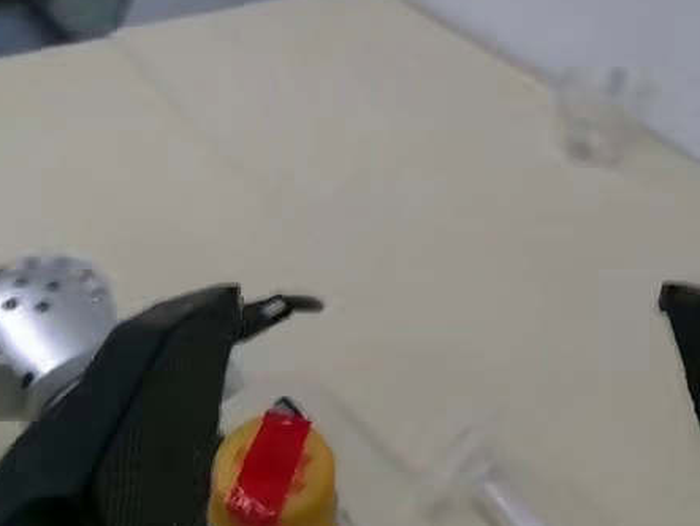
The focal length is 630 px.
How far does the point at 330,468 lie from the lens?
167 millimetres

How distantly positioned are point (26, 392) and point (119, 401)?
0.781 ft

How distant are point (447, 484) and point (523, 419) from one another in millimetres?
68

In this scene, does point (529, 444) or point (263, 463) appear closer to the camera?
point (263, 463)

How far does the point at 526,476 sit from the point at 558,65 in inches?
20.17

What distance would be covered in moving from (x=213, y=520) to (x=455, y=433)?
0.781 feet

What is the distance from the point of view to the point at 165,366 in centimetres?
7.4

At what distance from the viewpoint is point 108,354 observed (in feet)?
0.241

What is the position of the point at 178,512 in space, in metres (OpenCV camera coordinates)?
(-0.021, 0.030, 0.077)

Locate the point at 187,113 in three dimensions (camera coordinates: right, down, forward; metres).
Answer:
(-0.160, -0.149, 0.626)

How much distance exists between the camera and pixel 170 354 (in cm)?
7.5

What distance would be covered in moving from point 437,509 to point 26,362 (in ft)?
0.717

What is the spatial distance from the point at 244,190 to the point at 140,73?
0.791 ft

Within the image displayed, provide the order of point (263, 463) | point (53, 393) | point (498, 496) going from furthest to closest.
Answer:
point (498, 496) > point (53, 393) > point (263, 463)

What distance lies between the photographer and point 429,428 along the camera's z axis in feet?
1.240

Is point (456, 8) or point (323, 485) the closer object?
point (323, 485)

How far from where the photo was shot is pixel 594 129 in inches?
22.77

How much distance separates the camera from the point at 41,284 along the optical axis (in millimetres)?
279

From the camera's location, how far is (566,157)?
612 mm

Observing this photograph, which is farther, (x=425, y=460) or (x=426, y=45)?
(x=426, y=45)

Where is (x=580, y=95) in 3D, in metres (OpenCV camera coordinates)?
(0.219, -0.159, 0.578)

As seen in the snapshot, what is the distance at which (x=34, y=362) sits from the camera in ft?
0.859

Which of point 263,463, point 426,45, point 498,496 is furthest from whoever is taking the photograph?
point 426,45
